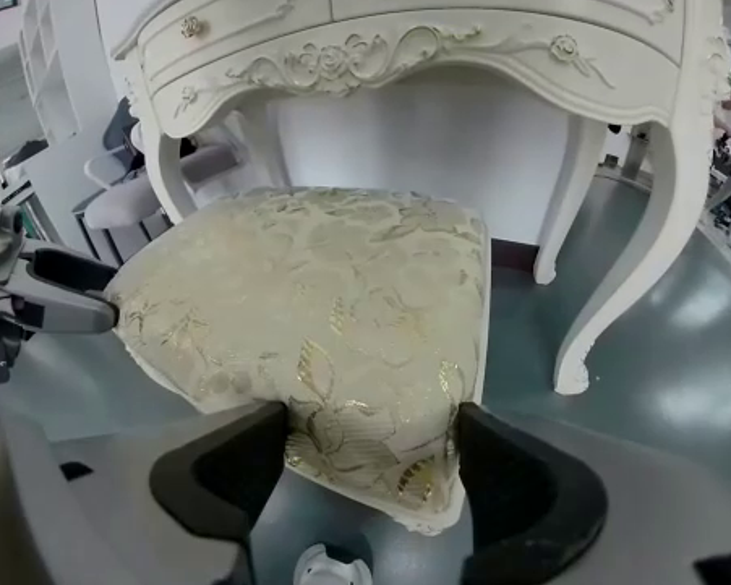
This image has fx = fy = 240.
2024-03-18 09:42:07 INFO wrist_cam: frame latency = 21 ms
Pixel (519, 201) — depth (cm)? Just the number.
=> 62
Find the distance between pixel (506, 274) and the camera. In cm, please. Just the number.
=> 75
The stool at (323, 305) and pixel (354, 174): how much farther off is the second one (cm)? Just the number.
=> 63
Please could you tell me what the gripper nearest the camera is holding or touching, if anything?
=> The corner of a patterned fabric seat
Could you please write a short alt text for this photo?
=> A robot's wrist camera looks down at an upholstered seat in front of an ornate white table with curved legs.
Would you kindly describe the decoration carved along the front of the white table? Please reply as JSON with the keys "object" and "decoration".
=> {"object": "white table", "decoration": "raised flowers and curling scrolls"}
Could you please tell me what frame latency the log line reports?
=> The log line reports a frame latency of 21 ms.
